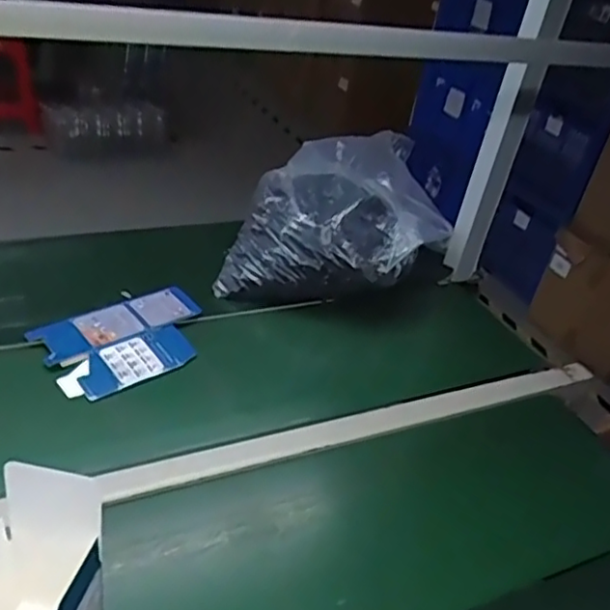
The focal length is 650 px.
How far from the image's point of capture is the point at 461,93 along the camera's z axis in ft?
7.787

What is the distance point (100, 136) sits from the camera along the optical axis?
103.41 inches

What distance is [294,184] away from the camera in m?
1.047

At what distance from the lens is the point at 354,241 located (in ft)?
3.292

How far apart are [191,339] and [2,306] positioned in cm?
26.2

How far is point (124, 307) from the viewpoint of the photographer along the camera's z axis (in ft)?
3.076

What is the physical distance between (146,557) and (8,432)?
255 millimetres

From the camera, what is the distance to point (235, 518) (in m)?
0.710

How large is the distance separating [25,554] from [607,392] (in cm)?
201.3

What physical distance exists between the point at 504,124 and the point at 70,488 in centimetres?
80.7

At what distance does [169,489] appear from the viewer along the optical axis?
2.380 feet

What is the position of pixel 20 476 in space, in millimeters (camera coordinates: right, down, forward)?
(-226, 136, 517)

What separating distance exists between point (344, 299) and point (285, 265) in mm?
124

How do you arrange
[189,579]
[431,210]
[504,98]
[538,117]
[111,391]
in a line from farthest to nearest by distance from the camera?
[538,117]
[431,210]
[504,98]
[111,391]
[189,579]

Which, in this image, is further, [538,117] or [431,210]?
[538,117]

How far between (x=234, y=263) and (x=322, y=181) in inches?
8.61

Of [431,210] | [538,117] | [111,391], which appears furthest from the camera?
[538,117]

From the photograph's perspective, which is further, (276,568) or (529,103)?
(529,103)

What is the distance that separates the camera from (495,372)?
3.658 ft

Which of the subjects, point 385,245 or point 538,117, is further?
point 538,117

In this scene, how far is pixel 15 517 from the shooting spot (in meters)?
0.536

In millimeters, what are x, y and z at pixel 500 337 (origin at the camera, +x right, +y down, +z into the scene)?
(335, 55, 1116)

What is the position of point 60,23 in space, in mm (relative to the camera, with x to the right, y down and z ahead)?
(-175, -201, 466)
